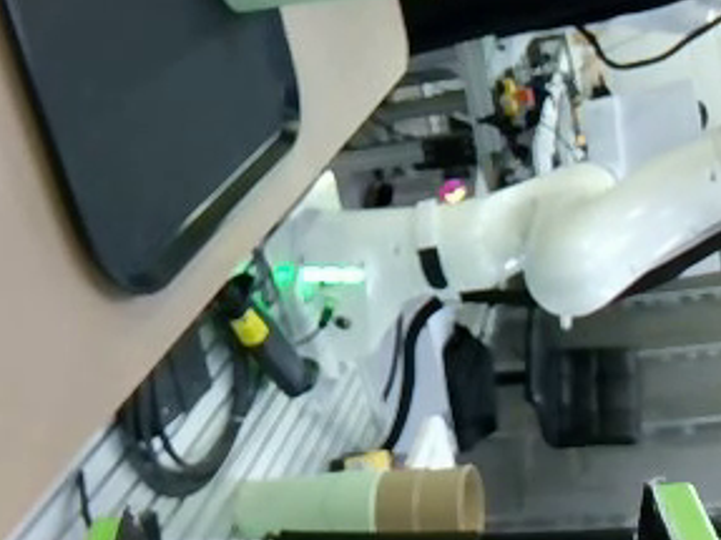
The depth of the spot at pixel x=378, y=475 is 0.89 m.
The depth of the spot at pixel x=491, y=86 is 2.41 m.
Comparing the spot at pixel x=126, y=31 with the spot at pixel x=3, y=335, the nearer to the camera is the spot at pixel x=3, y=335.
